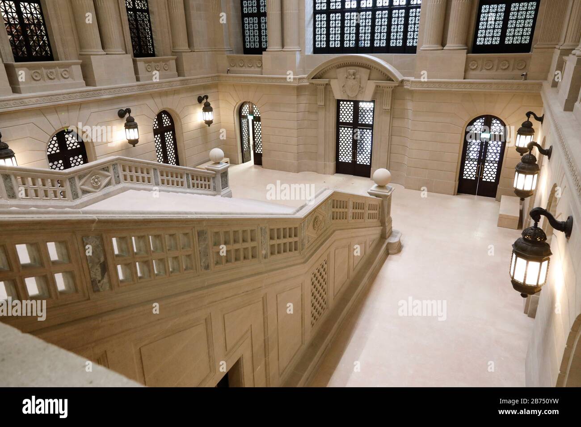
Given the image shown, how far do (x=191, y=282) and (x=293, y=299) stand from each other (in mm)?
2411

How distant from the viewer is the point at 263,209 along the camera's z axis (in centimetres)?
881

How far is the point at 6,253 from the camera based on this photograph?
2.71m

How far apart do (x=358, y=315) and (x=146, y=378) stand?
528 cm

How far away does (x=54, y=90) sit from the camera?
11.0 m

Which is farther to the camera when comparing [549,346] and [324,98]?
[324,98]

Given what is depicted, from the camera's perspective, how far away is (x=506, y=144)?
13047 mm

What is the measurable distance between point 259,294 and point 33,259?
113 inches

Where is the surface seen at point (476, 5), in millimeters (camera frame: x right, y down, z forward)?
(6057, -6786, 12562)

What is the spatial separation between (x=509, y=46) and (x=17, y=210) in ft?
47.3

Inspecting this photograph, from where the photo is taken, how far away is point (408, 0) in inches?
543

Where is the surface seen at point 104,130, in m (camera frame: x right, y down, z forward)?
(-6.08, -2.73, 12.62)

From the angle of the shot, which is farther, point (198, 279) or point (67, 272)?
point (198, 279)

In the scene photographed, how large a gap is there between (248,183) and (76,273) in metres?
12.8

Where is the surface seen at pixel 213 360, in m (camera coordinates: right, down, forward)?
(-0.90, 1.73, 4.54)

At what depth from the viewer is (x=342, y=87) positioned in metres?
15.1

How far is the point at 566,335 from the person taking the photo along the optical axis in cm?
352

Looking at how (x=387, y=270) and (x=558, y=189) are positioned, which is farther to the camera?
(x=387, y=270)

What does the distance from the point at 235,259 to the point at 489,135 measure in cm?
1201

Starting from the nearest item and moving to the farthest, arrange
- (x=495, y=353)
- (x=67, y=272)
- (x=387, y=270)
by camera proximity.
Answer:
(x=67, y=272) → (x=495, y=353) → (x=387, y=270)

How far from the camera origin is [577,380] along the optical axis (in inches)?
134

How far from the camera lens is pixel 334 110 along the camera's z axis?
1587 centimetres

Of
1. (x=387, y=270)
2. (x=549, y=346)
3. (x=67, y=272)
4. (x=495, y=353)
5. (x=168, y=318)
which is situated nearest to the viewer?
(x=67, y=272)
